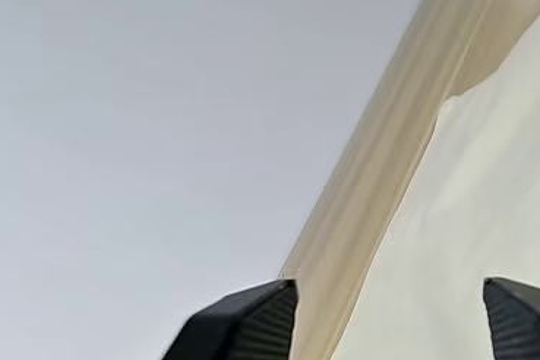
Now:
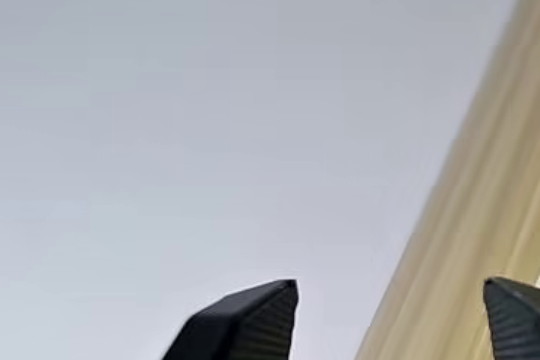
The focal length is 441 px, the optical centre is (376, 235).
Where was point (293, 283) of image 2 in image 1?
on the gripper
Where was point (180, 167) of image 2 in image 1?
[3, 130]
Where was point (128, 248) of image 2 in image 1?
out of view
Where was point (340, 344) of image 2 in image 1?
hidden
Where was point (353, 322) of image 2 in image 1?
hidden
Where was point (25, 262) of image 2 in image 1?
out of view
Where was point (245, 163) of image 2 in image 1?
[89, 131]
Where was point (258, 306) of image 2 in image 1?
on the gripper
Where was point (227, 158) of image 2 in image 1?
[66, 124]
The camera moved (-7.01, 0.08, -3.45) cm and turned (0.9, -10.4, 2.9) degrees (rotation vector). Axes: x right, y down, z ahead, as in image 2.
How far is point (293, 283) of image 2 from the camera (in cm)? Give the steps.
In image 1: it moves with the camera, so can't triangulate
Depth ≈ 9.8 cm
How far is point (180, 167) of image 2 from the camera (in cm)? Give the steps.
In image 1: (3, 130)
Lens distortion: small
Without the rotation = (3, 130) rotated by (-0.9, 10.4, -2.9) degrees = (120, 164)
Parallax in x = 120 - 180 = -60 px
Pixels from centre = 120 - 376 = -256 px
Depth = (focal length · move right - pixels from centre · move ahead) / parallax = (441 · (-7.01) - (-256) · (-3.45)) / (-60) = (-3091.41 - 883.2) / (-60) = -3974.61 / (-60) = 66.2 cm
